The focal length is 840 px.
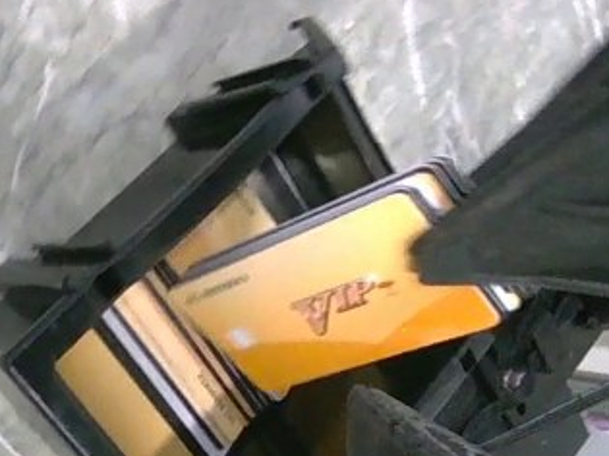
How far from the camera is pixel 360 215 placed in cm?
23.0

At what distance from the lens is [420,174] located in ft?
0.74

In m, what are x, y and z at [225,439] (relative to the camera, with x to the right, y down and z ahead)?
(-0.029, 0.079, 0.306)

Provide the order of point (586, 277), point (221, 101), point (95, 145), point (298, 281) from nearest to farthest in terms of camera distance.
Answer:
point (586, 277) → point (298, 281) → point (221, 101) → point (95, 145)

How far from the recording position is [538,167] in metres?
0.21

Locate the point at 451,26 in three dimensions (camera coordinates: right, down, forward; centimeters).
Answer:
(6.6, -9.3, 42.0)

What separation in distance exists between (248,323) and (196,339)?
0.139 feet

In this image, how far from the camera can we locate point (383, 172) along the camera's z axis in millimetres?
330

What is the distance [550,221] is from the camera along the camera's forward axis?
21.8 cm

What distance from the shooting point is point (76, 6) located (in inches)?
11.48

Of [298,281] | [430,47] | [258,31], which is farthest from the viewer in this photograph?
[430,47]

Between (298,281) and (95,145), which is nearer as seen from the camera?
(298,281)

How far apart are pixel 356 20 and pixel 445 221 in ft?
0.59

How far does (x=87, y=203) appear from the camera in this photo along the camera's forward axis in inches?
11.50

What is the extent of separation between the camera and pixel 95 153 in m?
0.29

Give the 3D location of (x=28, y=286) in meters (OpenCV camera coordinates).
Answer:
(-0.080, 0.017, 0.233)

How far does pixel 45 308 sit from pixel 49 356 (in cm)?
2.6

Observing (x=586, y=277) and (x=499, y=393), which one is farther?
(x=499, y=393)

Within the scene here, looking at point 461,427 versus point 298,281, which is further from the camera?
point 461,427

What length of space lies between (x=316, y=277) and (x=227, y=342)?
0.04 meters

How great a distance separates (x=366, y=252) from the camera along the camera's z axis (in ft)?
0.78

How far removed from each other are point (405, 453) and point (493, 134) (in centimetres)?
33.8

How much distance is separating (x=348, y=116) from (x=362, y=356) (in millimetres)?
95
